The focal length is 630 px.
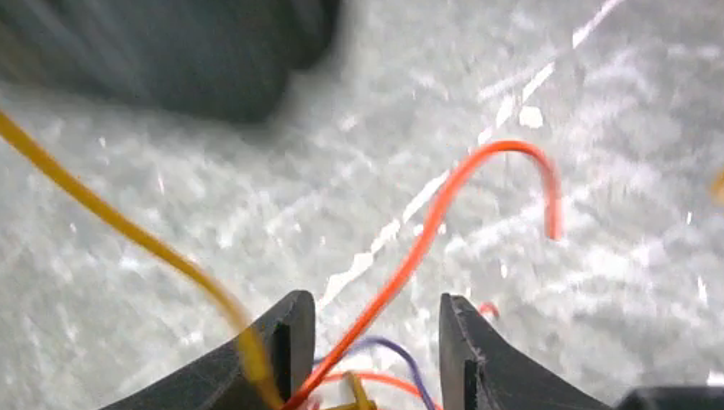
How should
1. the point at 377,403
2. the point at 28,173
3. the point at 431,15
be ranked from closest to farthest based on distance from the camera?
the point at 377,403 → the point at 431,15 → the point at 28,173

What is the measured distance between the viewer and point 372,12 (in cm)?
28.1

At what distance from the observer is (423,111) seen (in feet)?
0.832

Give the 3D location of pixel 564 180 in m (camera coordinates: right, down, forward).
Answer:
(0.073, -0.009, 0.221)

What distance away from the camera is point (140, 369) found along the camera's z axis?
10.36 inches

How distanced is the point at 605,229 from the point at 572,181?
2.1 centimetres

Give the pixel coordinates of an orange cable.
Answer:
(446, 199)

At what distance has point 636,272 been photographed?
0.658 feet

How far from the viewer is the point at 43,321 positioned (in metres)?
0.293

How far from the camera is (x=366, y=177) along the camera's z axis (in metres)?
0.253

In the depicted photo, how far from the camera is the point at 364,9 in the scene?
11.17 inches

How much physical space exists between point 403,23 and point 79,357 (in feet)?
0.665

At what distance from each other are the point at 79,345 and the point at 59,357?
12 mm

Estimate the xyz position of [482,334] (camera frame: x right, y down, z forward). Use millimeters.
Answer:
(22, 23, 111)

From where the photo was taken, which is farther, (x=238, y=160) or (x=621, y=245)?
(x=238, y=160)

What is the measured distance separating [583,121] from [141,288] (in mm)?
196

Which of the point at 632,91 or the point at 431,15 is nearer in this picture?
the point at 632,91

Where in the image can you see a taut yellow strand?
[94, 207]

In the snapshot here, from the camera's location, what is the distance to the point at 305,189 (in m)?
0.262
